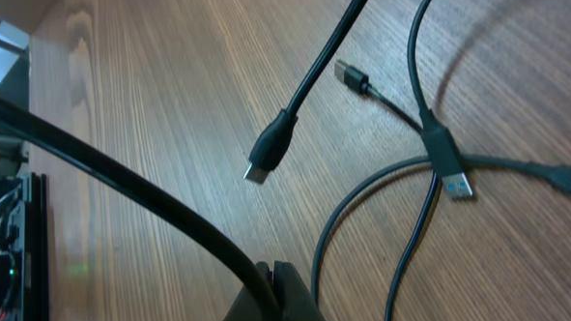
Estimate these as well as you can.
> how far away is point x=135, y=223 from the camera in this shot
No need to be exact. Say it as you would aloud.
twelve inches
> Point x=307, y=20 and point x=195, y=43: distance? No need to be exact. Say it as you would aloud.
five inches
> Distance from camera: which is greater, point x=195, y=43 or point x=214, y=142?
point x=195, y=43
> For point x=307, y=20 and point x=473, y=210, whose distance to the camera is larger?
point x=307, y=20
